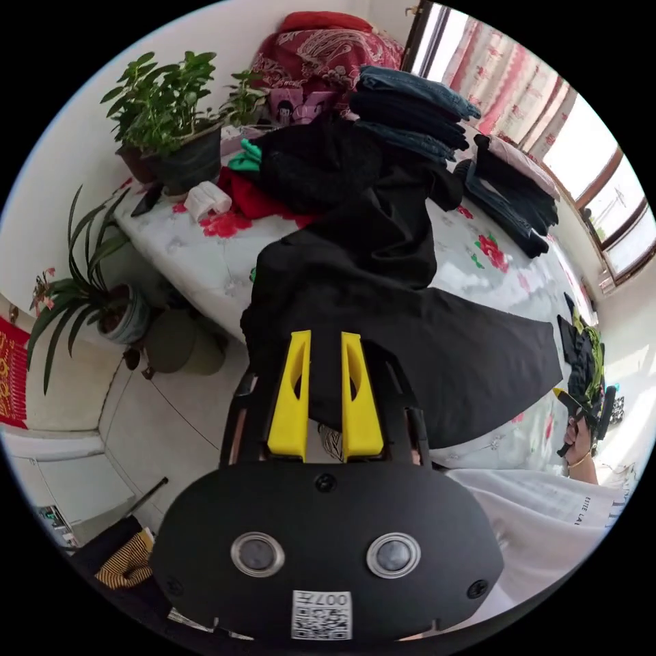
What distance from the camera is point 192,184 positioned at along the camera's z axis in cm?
33.5

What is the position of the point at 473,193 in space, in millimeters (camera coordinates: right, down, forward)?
(583, -576, 528)

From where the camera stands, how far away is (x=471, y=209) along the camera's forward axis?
558 millimetres

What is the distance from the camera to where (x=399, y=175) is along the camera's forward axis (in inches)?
16.36

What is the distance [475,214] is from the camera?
0.553m

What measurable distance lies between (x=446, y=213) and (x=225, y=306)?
0.695m

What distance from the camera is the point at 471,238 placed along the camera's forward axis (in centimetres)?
48.4

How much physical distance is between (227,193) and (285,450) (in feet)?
1.880

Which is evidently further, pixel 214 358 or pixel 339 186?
pixel 214 358

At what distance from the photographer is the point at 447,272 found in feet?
1.332

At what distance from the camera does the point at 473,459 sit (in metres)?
0.311

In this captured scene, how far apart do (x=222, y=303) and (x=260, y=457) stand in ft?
1.039

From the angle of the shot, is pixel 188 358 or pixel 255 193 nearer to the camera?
pixel 255 193

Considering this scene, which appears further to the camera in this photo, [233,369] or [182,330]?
[233,369]

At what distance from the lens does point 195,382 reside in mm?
1020

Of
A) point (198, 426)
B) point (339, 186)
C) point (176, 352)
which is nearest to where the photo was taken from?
point (339, 186)

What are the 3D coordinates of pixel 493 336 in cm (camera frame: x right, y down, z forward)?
(38.0, 0.7, 35.9)

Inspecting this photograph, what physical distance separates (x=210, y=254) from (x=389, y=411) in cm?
41.4

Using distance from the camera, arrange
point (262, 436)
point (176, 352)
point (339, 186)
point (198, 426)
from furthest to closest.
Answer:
point (198, 426), point (176, 352), point (339, 186), point (262, 436)

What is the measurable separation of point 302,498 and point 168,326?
3.364 ft

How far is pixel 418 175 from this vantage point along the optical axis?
0.453 meters

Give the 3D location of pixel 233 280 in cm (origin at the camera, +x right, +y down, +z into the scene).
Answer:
(-17.9, -9.5, 31.4)

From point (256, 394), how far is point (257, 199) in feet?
1.498
